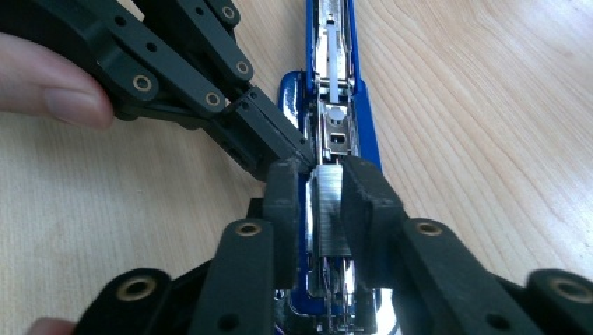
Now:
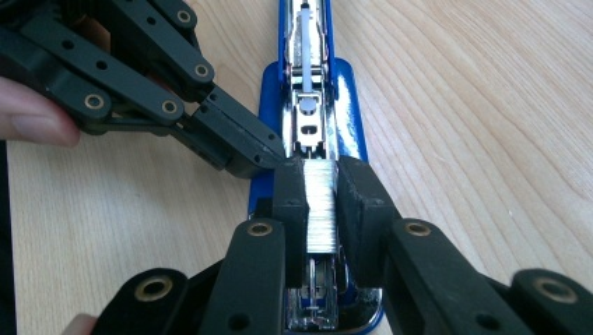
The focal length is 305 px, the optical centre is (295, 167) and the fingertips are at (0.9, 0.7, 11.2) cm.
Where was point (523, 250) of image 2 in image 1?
[517, 267]
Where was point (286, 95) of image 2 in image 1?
[306, 104]
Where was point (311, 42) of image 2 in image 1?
[337, 56]
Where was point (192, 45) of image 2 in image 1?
[234, 41]
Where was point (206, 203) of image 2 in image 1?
[217, 204]
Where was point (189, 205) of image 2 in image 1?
[198, 206]
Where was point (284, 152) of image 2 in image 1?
[312, 158]
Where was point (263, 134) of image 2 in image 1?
[295, 138]
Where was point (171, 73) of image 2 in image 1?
[207, 66]
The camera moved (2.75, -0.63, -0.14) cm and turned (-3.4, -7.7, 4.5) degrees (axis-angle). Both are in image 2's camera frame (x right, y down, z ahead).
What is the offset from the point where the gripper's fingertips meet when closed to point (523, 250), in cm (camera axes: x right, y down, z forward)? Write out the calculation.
In image 1: (517, 267)
Lens distortion: small
Without the rotation = (517, 267) rotated by (3.4, 7.7, -4.5) degrees = (590, 237)
Shift in x = 590 - 523 = 67 px
Pixels from centre = 590 - 295 = 295 px
Depth = (focal length * move right - pixels from centre * move ahead) / shift = (305 * 2.75 - 295 * (-0.14)) / 67 = (838.75 - (-41.3)) / 67 = 880.05 / 67 = 13.1 cm
Right of the camera = (x - centre x) * depth / focal length = (523 - 295) * 13.1 / 305 = 9.8 cm
Down from the camera = (y - centre y) * depth / focal length = (250 - 167) * 13.1 / 305 = 3.6 cm
From the fingertips = (right, down, depth) - fingertips = (9.8, 3.6, 13.1) - (0.9, 0.7, 11.2) = (8.9, 2.9, 1.9) cm
Between the fingers? no
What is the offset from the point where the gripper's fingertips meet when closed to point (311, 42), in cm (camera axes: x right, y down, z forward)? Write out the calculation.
In image 1: (337, 56)
Lens distortion: small
Without the rotation = (337, 56) rotated by (3.4, 7.7, -4.5) degrees = (371, 27)
Shift in x = 371 - 311 = 60 px
Pixels from centre = 371 - 295 = 76 px
Depth = (focal length * move right - pixels from centre * move ahead) / shift = (305 * 2.75 - 76 * (-0.14)) / 60 = (838.75 - (-10.64)) / 60 = 849.39 / 60 = 14.2 cm
Right of the camera = (x - centre x) * depth / focal length = (311 - 295) * 14.2 / 305 = 0.7 cm
Down from the camera = (y - centre y) * depth / focal length = (42 - 167) * 14.2 / 305 = -5.8 cm
From the fingertips = (right, down, depth) - fingertips = (0.7, -5.8, 14.2) - (0.9, 0.7, 11.2) = (-0.2, -6.5, 3.0) cm
Between the fingers? no
